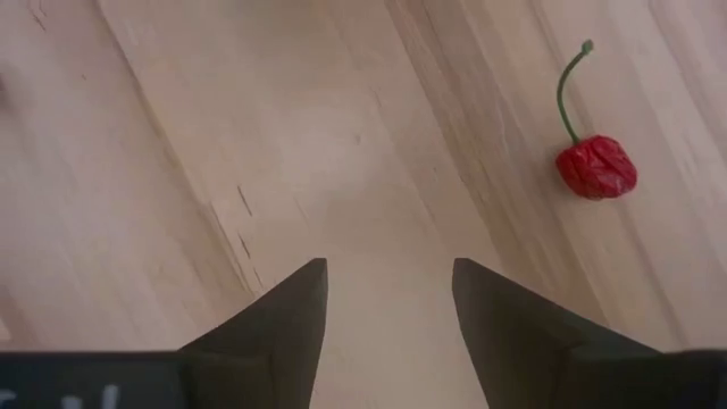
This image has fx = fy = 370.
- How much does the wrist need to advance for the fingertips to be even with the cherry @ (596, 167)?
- It's 33mm.
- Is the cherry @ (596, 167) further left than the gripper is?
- No
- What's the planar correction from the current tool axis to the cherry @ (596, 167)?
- The gripper should go 75mm right and 23mm up.
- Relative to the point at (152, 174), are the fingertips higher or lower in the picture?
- The fingertips are lower in the picture.
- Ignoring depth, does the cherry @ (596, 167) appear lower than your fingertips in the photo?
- No.
